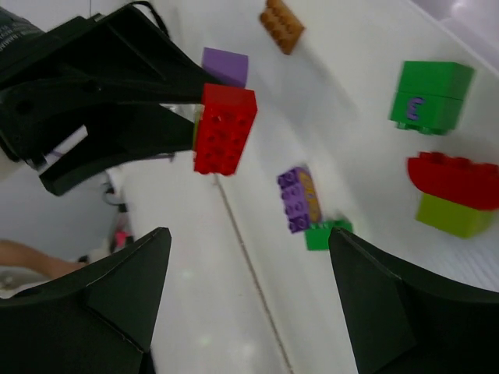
Operator: Any idea how wide the red lego at (229,113) is? Use mm.
Robot: Approximately 31 mm.
Operator: From the green brick at (461,221), how far is the red lego at (229,113)? Use mm.
Robot: Roughly 150 mm in a straight line.
